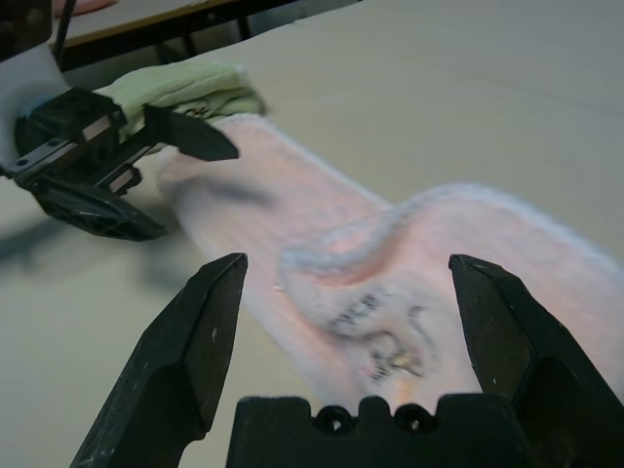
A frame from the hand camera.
Taking depth into account, the spot at [538, 69] and the spot at [448, 409] are 537 millimeters apart.
In this photo, of the spot at [81, 195] and the spot at [129, 336], the more distant one is the spot at [129, 336].
The spot at [67, 402] sits 208 millimeters from the camera.
Going straight from the spot at [81, 195] to the spot at [77, 351] covers 100 millimeters.
From the lens, the spot at [538, 69] is about 470 millimeters away.
As far as I can tell, the spot at [448, 409] is 63 millimeters from the camera.
From the lens, the spot at [361, 21] is about 727 millimeters away.
As the crow flies, the spot at [67, 402] to the spot at [129, 336] is 45 millimeters.
